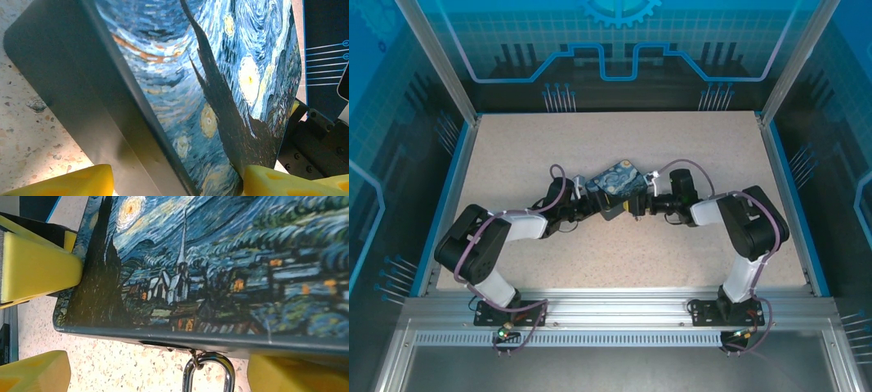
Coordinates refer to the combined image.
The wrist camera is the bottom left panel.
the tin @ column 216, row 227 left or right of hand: Right.
